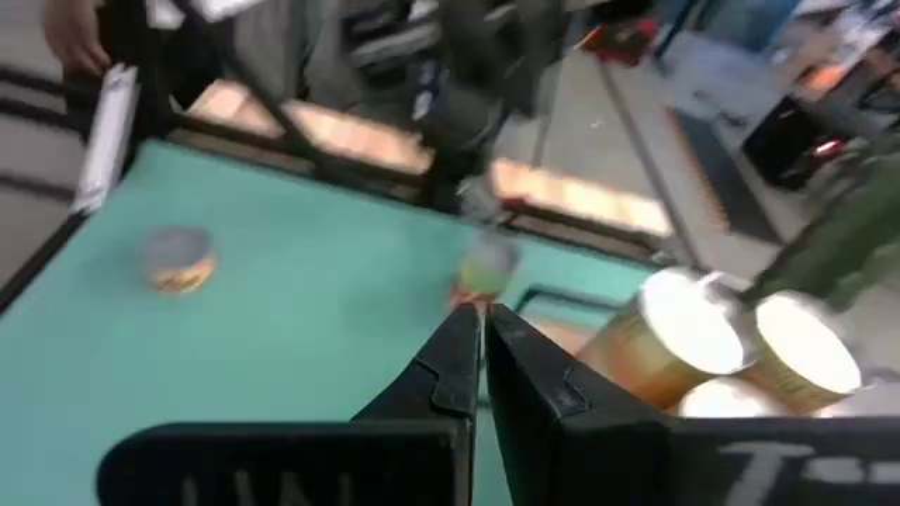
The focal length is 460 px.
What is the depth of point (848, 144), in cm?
289.0
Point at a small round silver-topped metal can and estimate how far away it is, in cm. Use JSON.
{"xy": [179, 260], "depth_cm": 42.8}
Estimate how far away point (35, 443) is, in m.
0.328
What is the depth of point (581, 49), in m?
3.817
